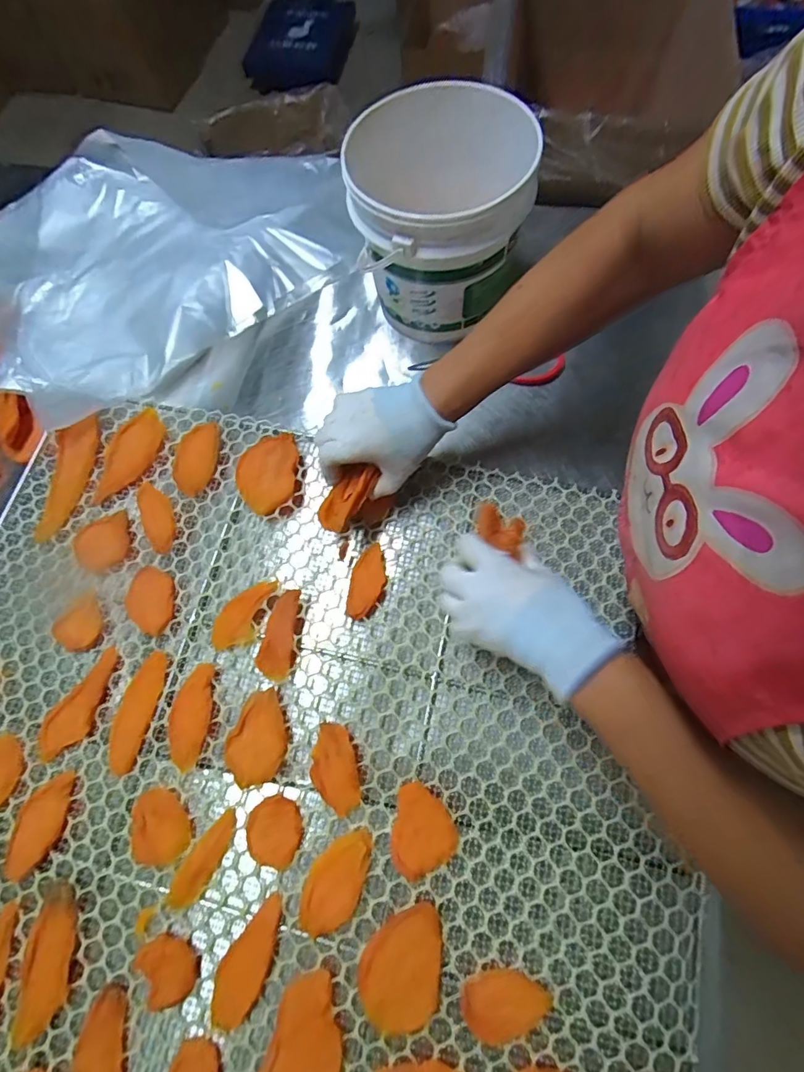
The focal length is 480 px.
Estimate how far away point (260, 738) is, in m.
0.460
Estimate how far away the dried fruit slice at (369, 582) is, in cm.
51.4
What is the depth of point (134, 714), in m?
0.476
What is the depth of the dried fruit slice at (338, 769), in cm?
45.6
